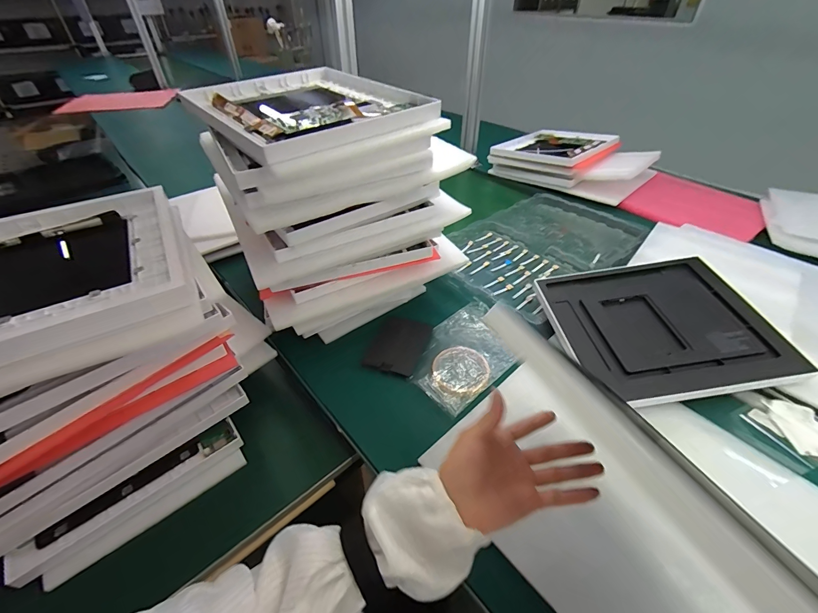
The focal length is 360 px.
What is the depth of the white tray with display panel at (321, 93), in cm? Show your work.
Edge pixels: (180, 93), (439, 115)
True size ≈ 37.7 cm
Size in the image = √((439 - 180)² + (115 - 93)²) = 260 px
Distance = focal length · true size / size in the image = 360 · 37.7 / 260 = 52.2 cm
